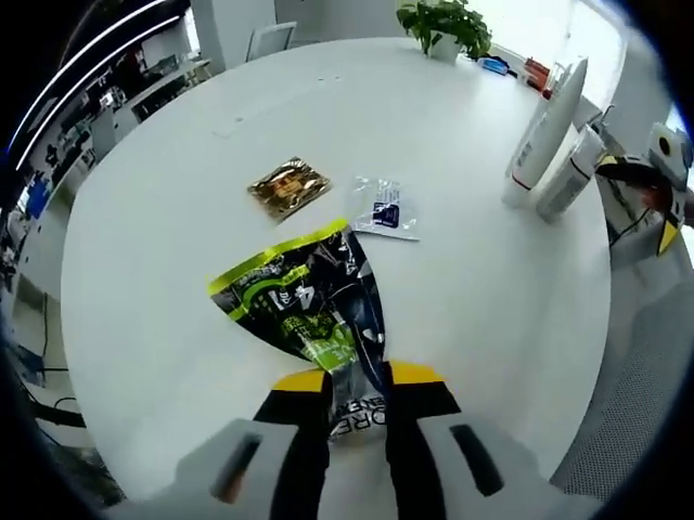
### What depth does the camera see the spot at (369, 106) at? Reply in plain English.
That's 29.5 cm.

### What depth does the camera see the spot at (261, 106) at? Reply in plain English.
That's 30.9 cm.

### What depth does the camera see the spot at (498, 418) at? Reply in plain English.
That's 11.0 cm.

